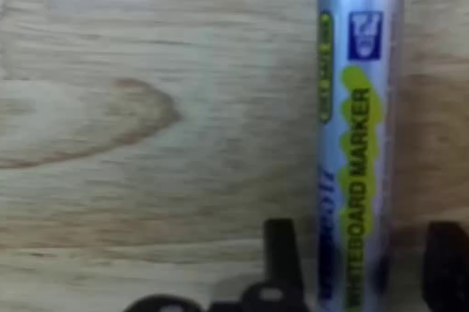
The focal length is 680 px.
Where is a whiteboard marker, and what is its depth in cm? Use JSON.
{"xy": [357, 138], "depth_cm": 14.8}
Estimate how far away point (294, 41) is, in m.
0.167
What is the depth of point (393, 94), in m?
0.149
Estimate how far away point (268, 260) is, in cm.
14.4
